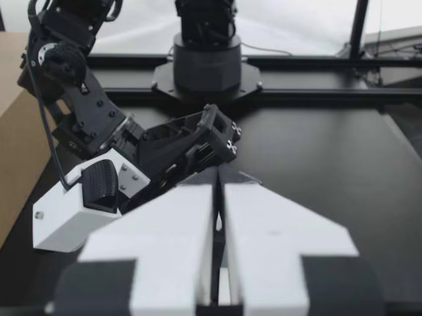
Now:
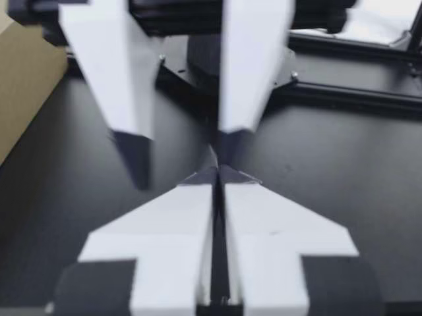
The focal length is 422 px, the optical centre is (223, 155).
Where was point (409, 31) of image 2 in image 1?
[349, 43]
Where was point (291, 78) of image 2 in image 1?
[257, 86]
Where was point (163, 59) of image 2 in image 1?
[156, 84]
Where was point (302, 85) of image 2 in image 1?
[267, 91]
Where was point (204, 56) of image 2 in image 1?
[187, 77]
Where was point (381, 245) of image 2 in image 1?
[332, 190]
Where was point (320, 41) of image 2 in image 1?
[279, 59]
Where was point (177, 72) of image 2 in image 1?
[168, 91]
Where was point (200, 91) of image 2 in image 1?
[186, 103]
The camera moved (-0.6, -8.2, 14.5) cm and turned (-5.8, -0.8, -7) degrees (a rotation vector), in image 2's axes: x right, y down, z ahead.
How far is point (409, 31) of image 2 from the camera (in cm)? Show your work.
Same point in image 1: (349, 43)
Lens distortion: small
Corrected for the turn = (349, 43) rotated by (5.8, 0.8, 7) degrees = (375, 13)
Parallax in x = 375 - 409 = -34 px
Pixels from centre = 375 - 223 = 152 px
Depth = (focal length · move right - pixels from centre · move ahead) / parallax = (422 · (-0.6) - 152 · 14.5) / (-34) = (-253.2 - 2204) / (-34) = -2457.2 / (-34) = 72.3 cm
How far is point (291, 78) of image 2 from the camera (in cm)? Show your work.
Same point in image 1: (257, 86)
Lens distortion: small
Corrected for the turn = (257, 86) rotated by (5.8, 0.8, 7) degrees = (275, 46)
Parallax in y = 46 - 78 = -32 px
Pixels from centre = 46 - 155 = -109 px
Depth = (focal length · move down - pixels from centre · move ahead) / parallax = (422 · (-8.2) - (-109) · 14.5) / (-32) = (-3460.4 - (-1580.5)) / (-32) = -1879.9 / (-32) = 58.7 cm
